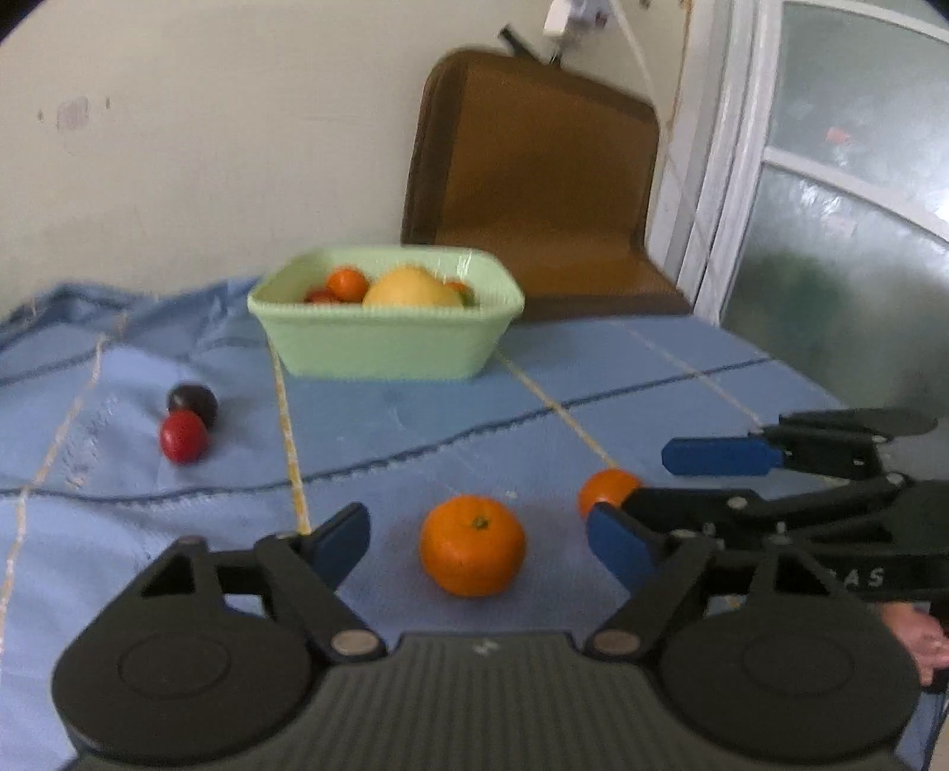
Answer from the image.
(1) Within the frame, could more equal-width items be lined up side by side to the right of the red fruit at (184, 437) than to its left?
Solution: Yes.
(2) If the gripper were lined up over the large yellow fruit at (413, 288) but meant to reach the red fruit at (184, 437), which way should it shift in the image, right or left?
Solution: Left.
